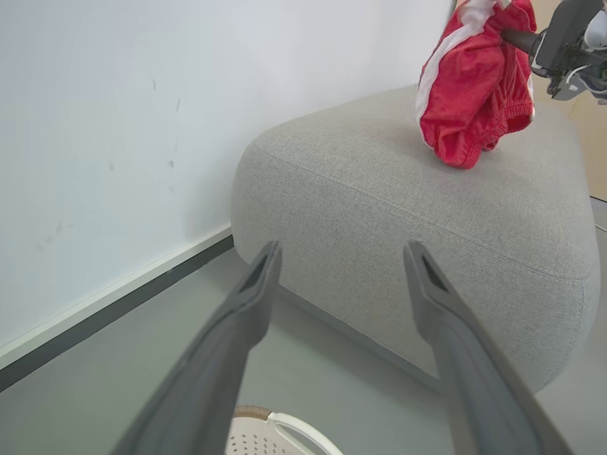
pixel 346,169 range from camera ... 41.6 cm
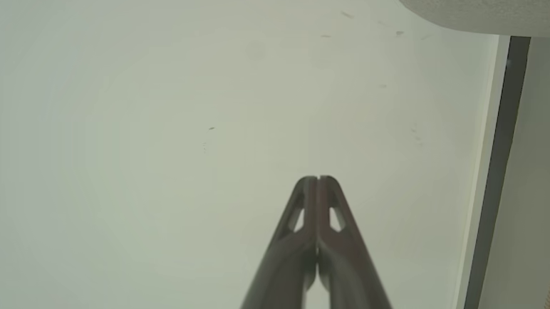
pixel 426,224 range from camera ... 70.6 cm
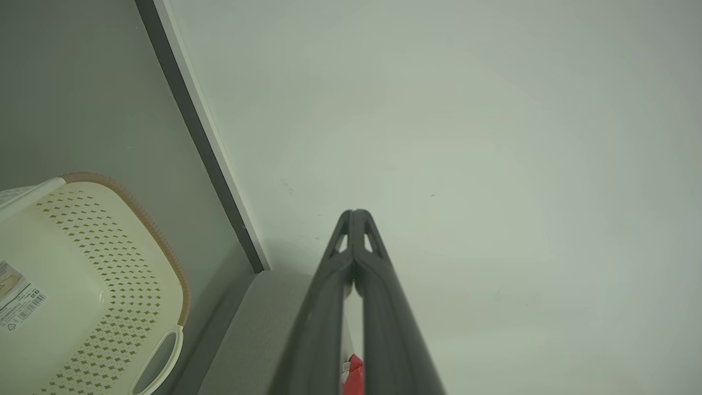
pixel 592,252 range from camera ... 70.1 cm
